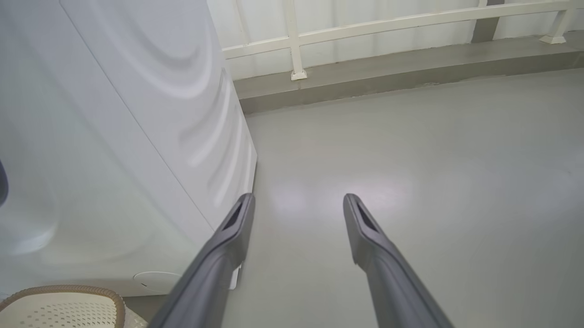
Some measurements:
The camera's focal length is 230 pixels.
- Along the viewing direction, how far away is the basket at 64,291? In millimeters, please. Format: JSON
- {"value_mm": 351}
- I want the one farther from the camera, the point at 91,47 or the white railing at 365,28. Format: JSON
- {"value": "white railing at 365,28"}
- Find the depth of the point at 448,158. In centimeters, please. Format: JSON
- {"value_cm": 58.3}
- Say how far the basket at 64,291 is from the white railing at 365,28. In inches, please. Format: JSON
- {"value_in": 44.7}
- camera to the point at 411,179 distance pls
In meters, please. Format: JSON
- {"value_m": 0.554}
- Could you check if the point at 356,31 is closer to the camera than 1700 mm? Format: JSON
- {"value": true}
